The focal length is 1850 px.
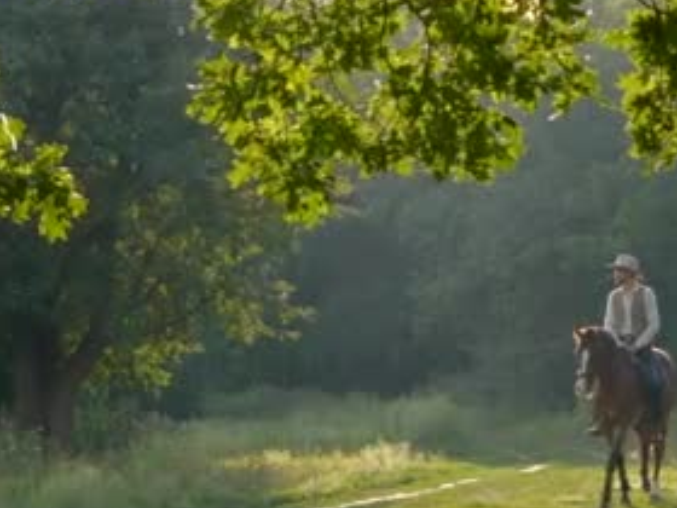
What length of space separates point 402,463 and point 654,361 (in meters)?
8.94

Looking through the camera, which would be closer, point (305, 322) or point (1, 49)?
point (1, 49)

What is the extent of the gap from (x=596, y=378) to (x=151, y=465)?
10.5m

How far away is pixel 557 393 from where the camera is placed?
63.7 meters

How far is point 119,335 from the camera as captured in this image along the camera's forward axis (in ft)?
121

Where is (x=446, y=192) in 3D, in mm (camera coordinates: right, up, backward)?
(3987, 2291, -68617)

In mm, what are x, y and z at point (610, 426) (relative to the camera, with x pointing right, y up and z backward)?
(3586, -2284, -24201)

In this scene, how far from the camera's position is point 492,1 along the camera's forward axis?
34.0ft

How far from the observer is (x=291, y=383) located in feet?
238

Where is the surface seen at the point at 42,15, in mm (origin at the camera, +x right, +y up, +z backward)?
(-5374, 4335, -34423)

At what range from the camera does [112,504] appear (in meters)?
25.8

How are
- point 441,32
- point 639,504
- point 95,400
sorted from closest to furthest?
point 441,32 < point 639,504 < point 95,400

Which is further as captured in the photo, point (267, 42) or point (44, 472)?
point (44, 472)

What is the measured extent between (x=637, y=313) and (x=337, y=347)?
4776 cm

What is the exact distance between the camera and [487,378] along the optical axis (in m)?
65.6

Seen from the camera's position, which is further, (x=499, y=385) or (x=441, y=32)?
(x=499, y=385)

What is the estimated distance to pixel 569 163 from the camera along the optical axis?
6428 cm

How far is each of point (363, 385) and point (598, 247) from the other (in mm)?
16061

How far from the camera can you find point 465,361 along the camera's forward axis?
71.9 meters

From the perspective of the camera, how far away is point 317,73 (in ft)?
37.0

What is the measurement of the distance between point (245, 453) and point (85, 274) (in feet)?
21.1

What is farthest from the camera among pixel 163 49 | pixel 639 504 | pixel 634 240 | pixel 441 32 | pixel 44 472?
pixel 634 240

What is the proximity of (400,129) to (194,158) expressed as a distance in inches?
942
